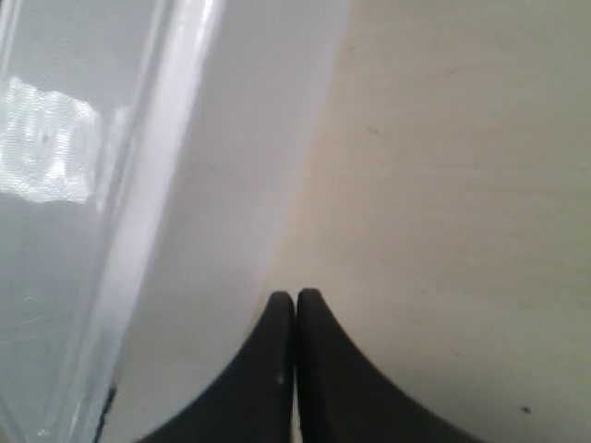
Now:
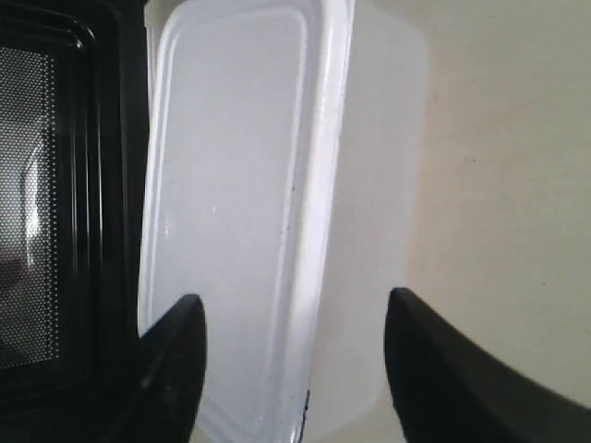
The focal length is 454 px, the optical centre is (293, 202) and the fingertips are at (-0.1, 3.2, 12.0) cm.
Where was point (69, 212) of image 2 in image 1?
out of view
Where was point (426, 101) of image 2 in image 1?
[340, 51]
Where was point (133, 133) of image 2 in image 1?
out of view
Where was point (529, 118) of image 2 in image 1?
[454, 90]
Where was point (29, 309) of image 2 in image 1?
out of view
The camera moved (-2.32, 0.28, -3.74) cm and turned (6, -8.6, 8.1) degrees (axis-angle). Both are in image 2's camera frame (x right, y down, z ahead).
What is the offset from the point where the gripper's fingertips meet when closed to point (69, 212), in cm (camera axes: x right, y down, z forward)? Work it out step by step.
Same point in image 1: out of view, so can't triangulate
Estimated depth: about 33.1 cm
Right of the camera = (x - centre x) * depth / focal length = (69 - 293) * 33.1 / 454 = -16.3 cm
Down from the camera = (y - centre y) * depth / focal length = (212 - 202) * 33.1 / 454 = 0.7 cm
From the fingertips = (right, down, depth) - fingertips = (-16.3, 0.7, 33.1) - (-0.1, 3.2, 12.0) = (-16.2, -2.5, 21.1) cm
Is that point where the fingertips would close? no
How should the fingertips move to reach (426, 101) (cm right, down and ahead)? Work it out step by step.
Same point in image 1: (340, 51)
Lens distortion: small
Without the rotation = (340, 51) rotated by (-6, 8.6, -8.1) degrees = (389, 89)
Parallax in x = 389 - 426 = -37 px
Pixels from centre = 389 - 293 = 96 px
Depth = (focal length * move right - pixels from centre * move ahead) / parallax = (454 * (-2.32) - 96 * (-3.74)) / (-37) = (-1053.28 - (-359.04)) / (-37) = -694.24 / (-37) = 18.8 cm
Right of the camera = (x - centre x) * depth / focal length = (426 - 293) * 18.8 / 454 = 5.5 cm
Down from the camera = (y - centre y) * depth / focal length = (101 - 202) * 18.8 / 454 = -4.2 cm
From the fingertips = (right, down, depth) - fingertips = (5.5, -4.2, 18.8) - (-0.1, 3.2, 12.0) = (5.6, -7.4, 6.8) cm
Is that point where the fingertips would close? no
